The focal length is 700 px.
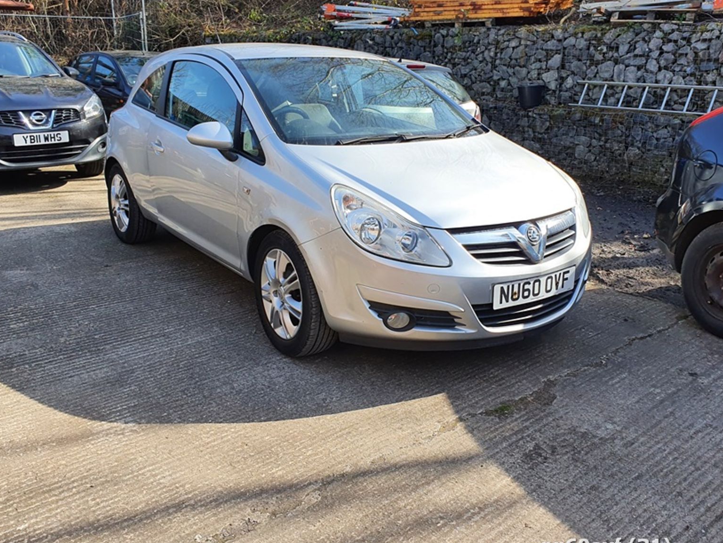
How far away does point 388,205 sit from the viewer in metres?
3.34

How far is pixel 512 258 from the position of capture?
340cm

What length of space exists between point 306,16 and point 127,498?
16539 mm

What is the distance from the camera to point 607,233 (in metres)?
6.50

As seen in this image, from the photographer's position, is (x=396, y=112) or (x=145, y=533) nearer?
(x=145, y=533)

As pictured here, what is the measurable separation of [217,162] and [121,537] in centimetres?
234

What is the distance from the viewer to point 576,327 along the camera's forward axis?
165 inches

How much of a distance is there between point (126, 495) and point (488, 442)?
1.50 meters

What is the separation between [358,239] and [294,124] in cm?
103

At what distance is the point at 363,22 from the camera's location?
46.2 ft

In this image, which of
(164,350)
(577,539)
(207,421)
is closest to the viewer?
(577,539)

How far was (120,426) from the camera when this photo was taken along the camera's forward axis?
313 centimetres

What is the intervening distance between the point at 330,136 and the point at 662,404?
86.8 inches

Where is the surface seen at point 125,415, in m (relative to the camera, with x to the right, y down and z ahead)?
(-1.08, 0.66, 3.23)

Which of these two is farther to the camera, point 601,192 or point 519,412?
point 601,192

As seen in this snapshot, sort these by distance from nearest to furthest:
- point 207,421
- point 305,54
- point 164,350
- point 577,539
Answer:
1. point 577,539
2. point 207,421
3. point 164,350
4. point 305,54

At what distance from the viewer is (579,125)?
9.33 meters

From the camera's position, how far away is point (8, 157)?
492cm

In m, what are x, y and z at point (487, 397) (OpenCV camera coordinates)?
(0.61, 0.61, 3.43)

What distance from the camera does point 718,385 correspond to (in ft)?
10.5

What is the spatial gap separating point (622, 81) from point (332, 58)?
6.27 meters

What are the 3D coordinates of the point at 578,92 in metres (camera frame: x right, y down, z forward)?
(3.16, -2.61, 10.10)
